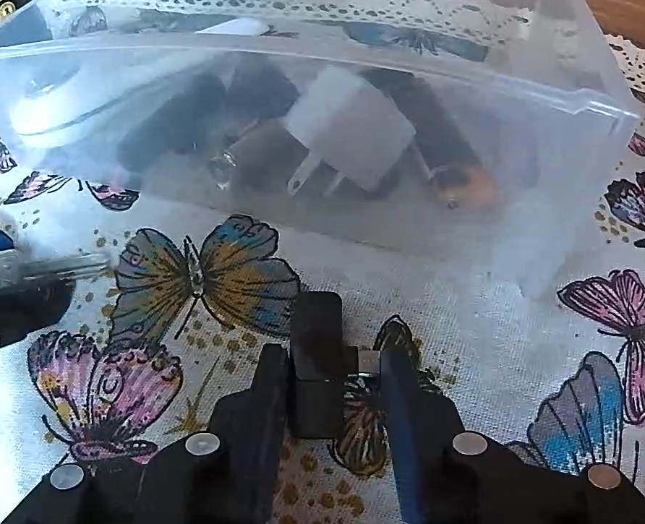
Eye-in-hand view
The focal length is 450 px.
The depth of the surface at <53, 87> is 13.2cm.
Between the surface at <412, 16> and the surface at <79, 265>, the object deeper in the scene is the surface at <412, 16>.
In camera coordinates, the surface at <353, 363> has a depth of 12.4cm.
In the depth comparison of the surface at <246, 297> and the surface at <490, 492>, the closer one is the surface at <490, 492>.
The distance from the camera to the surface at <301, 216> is 15.4cm.
